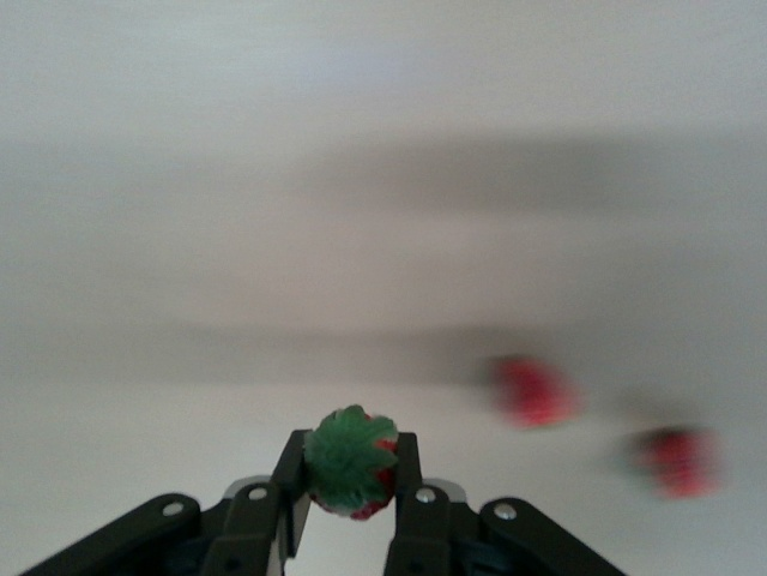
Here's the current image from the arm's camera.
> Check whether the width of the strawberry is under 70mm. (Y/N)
Y.
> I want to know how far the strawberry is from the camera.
Around 134mm.
